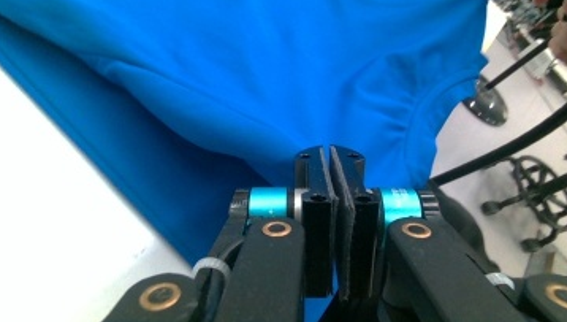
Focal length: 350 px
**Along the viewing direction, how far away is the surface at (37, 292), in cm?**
11.1 centimeters

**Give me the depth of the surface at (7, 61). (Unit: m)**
0.141 meters

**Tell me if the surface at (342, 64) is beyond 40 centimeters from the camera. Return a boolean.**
False

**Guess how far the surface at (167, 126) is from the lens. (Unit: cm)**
15.5 centimeters

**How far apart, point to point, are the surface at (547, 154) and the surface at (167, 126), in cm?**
218.4 centimeters

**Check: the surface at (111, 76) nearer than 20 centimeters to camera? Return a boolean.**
True

